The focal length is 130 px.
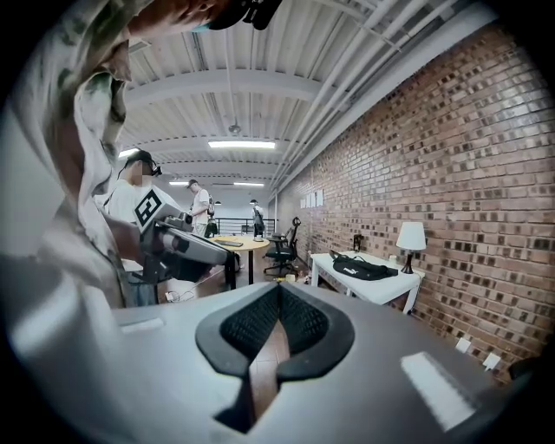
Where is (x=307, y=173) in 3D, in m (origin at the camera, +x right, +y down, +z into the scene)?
(0.657, -1.105, 3.047)

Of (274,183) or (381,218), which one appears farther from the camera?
(274,183)

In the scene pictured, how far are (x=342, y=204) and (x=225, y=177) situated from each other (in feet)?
15.400

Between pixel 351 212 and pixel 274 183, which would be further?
pixel 274 183

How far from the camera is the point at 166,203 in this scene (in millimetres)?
170

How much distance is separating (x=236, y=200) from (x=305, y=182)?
9.961 feet

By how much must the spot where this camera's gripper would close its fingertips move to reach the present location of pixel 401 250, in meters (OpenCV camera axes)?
(1.015, 0.211, 0.745)

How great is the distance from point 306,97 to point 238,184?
163.34 inches

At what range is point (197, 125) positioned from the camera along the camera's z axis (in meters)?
2.233

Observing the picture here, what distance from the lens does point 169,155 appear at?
3.419 metres

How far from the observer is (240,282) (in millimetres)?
2097

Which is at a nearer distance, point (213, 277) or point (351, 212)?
point (351, 212)

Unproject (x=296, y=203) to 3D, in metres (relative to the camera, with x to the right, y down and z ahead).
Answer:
(0.479, -0.460, 3.910)

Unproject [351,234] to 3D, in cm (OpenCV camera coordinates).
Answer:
(88.8, 19.9, 151.2)

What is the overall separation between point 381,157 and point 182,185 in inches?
245.72

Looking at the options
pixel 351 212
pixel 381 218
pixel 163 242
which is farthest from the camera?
pixel 351 212

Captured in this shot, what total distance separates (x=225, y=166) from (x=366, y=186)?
4625 millimetres

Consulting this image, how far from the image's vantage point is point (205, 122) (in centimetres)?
219.9

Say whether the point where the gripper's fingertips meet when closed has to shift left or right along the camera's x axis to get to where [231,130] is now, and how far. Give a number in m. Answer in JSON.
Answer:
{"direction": "left", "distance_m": 0.762}

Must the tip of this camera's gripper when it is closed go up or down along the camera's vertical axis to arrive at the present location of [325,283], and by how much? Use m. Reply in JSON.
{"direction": "down", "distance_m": 1.034}

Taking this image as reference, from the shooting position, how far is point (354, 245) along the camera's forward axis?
4.411ft

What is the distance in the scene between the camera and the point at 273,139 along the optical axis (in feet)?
9.745

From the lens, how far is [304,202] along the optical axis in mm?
3197

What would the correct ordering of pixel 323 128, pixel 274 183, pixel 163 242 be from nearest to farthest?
pixel 163 242 < pixel 323 128 < pixel 274 183

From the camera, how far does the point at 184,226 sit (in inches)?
8.42

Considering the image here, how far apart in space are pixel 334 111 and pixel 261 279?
113.00 inches

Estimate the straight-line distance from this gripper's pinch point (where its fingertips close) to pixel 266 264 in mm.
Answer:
3091
